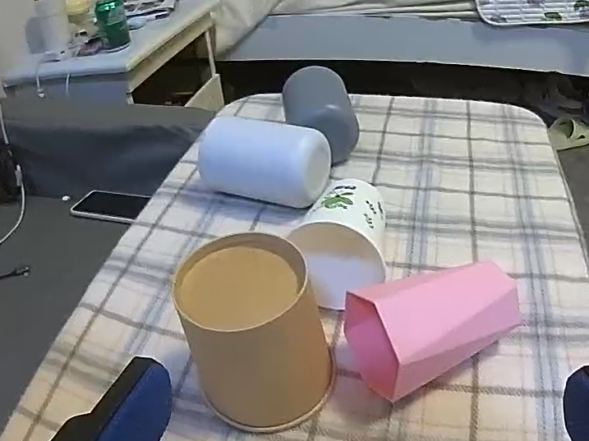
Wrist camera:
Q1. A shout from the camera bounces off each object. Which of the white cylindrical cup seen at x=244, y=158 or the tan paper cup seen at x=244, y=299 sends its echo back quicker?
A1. The tan paper cup.

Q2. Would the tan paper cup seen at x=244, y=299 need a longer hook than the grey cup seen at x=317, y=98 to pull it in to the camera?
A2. No.

